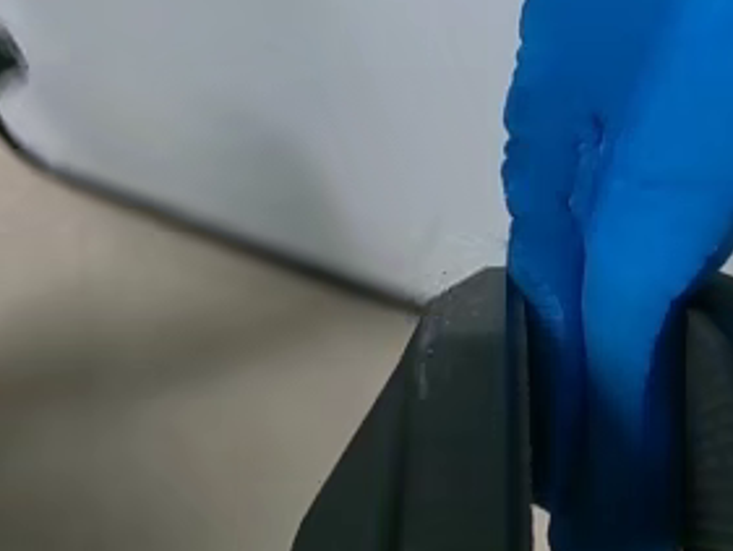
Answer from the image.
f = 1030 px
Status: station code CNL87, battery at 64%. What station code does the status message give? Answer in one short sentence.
The station code is CNL87.
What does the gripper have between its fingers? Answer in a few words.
A smooth, bright blue object
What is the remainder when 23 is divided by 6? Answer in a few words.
The remainder is 5
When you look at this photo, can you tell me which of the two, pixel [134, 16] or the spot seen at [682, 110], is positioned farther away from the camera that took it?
pixel [134, 16]
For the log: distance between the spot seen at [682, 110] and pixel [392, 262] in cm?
10.2 centimeters
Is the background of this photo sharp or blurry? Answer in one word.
Blurry
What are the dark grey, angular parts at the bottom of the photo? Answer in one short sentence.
They are the fingers of the gripper.
